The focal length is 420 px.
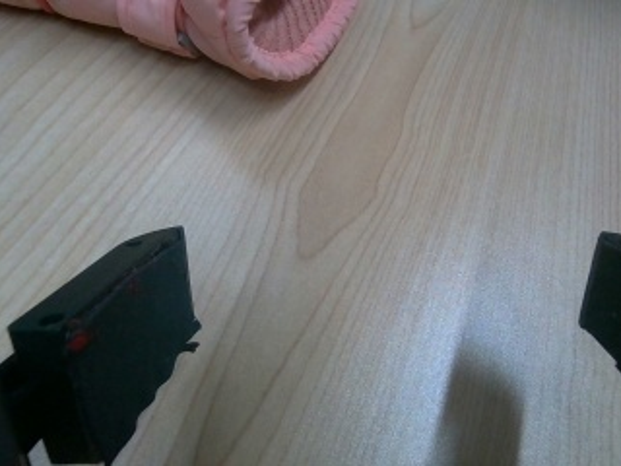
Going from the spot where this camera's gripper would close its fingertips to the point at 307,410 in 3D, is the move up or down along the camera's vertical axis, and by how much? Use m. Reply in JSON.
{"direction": "down", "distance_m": 0.036}

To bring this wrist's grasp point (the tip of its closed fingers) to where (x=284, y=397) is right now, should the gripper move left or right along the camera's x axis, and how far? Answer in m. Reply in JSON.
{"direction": "left", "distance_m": 0.026}

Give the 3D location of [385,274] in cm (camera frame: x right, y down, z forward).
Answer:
(2.2, 1.2, 11.9)

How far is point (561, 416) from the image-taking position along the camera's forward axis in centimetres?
10.1

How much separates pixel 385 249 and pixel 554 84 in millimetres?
118

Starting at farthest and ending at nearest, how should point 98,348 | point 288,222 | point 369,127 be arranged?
point 369,127
point 288,222
point 98,348

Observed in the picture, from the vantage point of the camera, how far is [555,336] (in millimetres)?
112

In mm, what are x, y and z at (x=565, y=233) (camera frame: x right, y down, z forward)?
(84, 0, 131)

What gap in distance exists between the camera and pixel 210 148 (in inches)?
5.54

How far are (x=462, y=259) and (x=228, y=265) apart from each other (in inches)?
2.71

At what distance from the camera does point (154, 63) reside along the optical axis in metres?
0.16

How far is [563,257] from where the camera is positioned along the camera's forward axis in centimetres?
12.6

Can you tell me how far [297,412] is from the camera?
0.10m

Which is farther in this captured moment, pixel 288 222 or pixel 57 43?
pixel 57 43

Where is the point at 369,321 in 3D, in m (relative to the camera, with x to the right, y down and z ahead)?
(0.016, 0.024, 0.112)

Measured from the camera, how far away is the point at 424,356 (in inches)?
4.23

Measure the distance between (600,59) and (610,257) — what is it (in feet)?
0.52

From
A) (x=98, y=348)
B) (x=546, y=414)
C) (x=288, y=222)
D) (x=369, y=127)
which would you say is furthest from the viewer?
(x=369, y=127)

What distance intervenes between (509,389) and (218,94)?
13.4cm

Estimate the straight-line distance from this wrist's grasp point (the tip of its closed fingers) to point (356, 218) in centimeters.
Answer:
2.2

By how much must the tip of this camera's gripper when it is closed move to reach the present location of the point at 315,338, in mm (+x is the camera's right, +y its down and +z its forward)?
(-19, 21, -2)

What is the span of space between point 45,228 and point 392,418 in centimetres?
10.6

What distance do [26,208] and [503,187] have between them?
14.8 centimetres

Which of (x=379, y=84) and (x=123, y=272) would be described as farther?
(x=379, y=84)

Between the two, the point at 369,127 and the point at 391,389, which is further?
the point at 369,127

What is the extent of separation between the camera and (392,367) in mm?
106

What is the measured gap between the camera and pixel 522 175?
0.469 feet
